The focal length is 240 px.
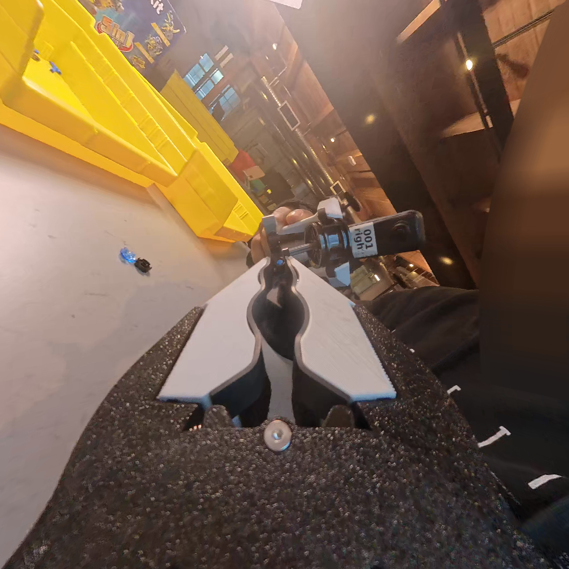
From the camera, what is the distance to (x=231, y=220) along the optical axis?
0.60 meters

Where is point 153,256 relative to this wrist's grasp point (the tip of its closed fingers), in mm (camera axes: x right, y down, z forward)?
(-150, -17, 120)

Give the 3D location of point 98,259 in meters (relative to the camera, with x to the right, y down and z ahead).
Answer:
(-0.158, -0.021, 0.203)

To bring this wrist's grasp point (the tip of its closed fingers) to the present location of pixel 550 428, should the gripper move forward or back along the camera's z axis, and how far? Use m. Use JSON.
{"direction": "forward", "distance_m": 0.049}

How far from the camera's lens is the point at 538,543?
15.9 cm

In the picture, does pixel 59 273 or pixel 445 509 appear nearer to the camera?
pixel 445 509

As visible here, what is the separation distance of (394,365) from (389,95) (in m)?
4.22

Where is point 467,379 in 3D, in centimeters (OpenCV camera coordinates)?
(20.1, 10.5, 26.3)

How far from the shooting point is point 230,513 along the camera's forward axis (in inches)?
1.63

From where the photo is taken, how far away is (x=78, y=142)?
0.802 feet

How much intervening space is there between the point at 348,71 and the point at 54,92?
412.6cm

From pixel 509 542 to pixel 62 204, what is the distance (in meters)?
0.31

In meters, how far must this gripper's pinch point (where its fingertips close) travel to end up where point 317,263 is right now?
0.02

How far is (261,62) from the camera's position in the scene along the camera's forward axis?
15.347 ft

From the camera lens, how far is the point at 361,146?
3.83 metres

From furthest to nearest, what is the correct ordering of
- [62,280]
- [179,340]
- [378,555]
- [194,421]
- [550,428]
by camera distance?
[550,428] > [62,280] > [179,340] > [194,421] > [378,555]

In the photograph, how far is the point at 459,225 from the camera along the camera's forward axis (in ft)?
13.01

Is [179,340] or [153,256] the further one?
[153,256]

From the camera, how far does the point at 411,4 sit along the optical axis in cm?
251.4

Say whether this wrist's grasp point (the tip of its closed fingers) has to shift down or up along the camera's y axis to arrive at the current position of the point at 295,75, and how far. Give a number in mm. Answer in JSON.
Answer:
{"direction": "up", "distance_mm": 4058}

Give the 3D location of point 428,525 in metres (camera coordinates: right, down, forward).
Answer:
(0.024, 0.041, 0.041)

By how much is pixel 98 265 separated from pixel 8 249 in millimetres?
54

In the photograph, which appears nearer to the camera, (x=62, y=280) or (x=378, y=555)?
(x=378, y=555)

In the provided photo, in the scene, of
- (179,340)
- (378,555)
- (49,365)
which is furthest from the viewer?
(49,365)

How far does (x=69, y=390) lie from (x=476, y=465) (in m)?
0.17

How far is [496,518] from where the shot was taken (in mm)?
44

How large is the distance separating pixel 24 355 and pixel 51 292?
0.05 m
